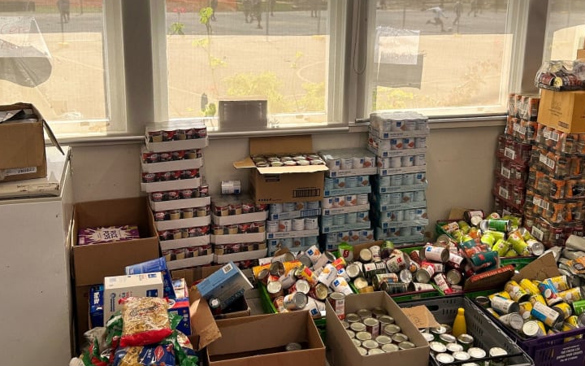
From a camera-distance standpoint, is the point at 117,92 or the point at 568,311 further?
the point at 117,92

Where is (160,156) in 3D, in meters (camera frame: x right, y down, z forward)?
(-0.73, -0.15, 3.57)

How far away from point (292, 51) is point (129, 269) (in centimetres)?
179

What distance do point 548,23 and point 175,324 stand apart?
3.38 metres

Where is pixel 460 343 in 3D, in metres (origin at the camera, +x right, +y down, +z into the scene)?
(0.80, 0.77, 3.04)

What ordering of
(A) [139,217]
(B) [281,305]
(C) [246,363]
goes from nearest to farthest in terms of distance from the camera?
(C) [246,363] < (B) [281,305] < (A) [139,217]

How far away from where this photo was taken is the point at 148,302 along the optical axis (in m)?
2.48

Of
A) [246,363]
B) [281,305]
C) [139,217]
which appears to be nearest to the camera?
[246,363]

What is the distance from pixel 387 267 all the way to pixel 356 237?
53cm

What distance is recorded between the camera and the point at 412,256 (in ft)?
12.6

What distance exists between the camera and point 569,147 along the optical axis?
3749 mm

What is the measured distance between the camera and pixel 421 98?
4324 mm

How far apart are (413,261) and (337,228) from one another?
21.6 inches

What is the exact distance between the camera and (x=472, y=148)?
4.46 metres

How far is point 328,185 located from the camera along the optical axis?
3939mm

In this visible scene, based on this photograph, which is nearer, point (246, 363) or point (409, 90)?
point (246, 363)

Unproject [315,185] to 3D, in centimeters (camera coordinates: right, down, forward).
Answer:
(14, 2, 385)

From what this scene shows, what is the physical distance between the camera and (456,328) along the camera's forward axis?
3.20 metres

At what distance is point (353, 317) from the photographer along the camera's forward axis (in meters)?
3.14

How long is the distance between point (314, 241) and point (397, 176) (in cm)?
67

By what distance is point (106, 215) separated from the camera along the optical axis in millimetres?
3802

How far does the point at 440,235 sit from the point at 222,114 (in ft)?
5.60
